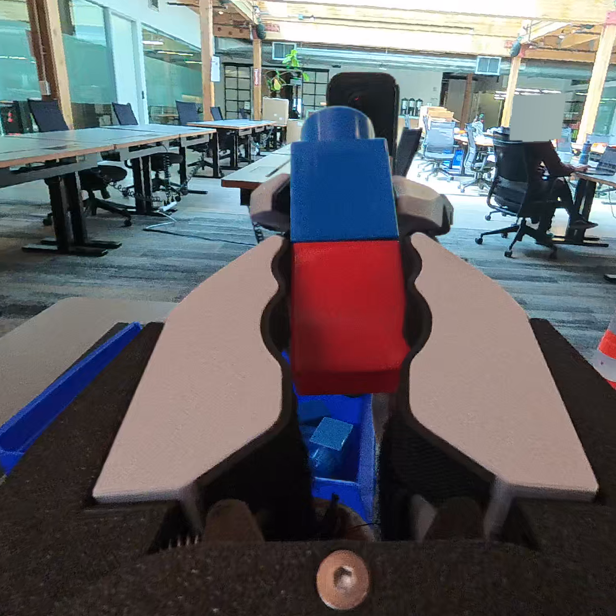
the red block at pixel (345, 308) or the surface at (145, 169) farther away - the surface at (145, 169)
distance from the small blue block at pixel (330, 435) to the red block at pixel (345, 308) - 12.8 inches
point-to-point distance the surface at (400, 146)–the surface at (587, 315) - 59.9 inches
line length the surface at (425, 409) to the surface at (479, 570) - 1.0 inches
